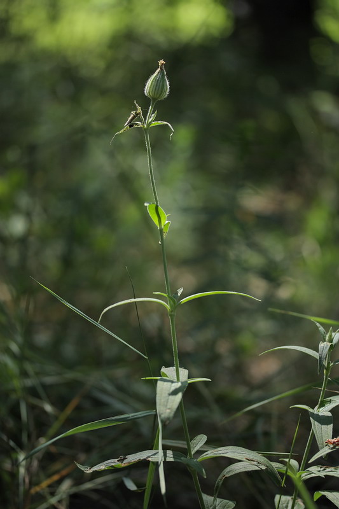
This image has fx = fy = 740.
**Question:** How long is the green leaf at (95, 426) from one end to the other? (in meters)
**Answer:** 0.075

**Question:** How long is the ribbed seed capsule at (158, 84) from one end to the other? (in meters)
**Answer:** 0.022

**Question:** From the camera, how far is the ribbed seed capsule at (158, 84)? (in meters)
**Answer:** 0.402

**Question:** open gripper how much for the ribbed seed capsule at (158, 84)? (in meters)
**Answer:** 0.012

